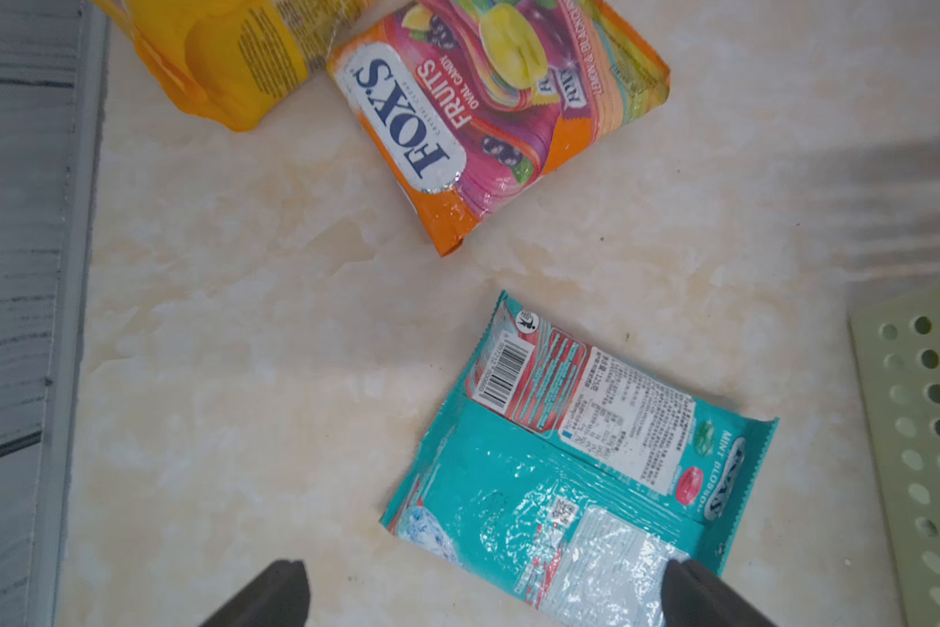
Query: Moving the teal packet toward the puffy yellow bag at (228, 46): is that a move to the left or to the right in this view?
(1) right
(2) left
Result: (2) left
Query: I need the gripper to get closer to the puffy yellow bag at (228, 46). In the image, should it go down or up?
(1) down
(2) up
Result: (2) up
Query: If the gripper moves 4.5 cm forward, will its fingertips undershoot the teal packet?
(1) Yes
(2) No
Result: (1) Yes
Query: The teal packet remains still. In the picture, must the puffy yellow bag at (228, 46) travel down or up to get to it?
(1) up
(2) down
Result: (2) down
